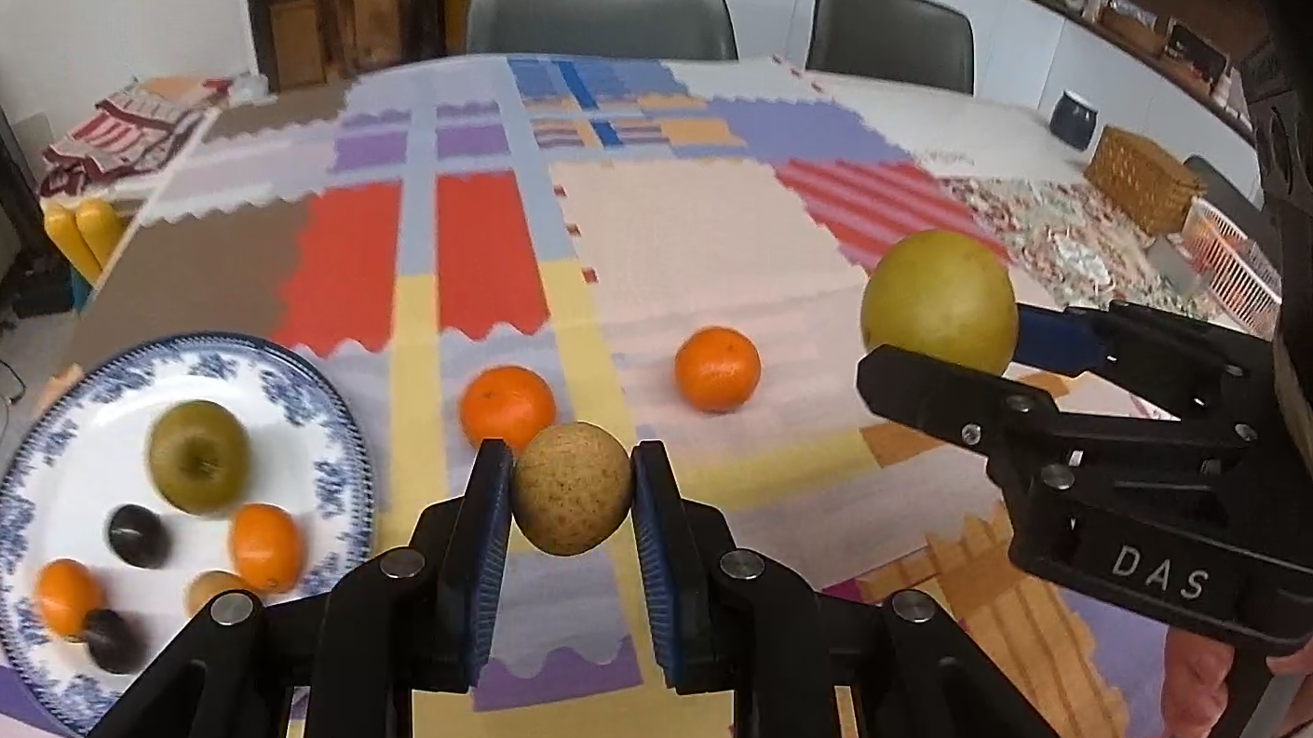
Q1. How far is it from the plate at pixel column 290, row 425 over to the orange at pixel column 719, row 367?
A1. Roughly 199 mm in a straight line.

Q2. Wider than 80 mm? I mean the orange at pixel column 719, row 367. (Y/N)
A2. N

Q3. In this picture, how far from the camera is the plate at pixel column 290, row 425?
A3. Approximately 239 mm.

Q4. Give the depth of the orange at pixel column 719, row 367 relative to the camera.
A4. 250 mm, roughly.

